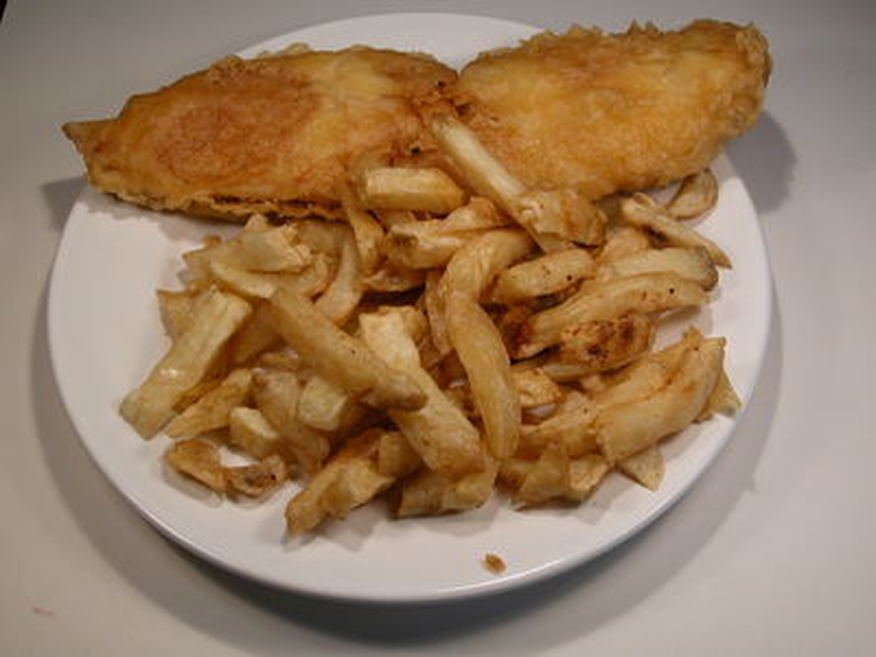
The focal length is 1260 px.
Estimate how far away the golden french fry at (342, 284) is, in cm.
47.1
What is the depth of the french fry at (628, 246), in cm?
47.9
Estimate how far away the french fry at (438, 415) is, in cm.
43.5
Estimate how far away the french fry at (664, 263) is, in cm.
47.0
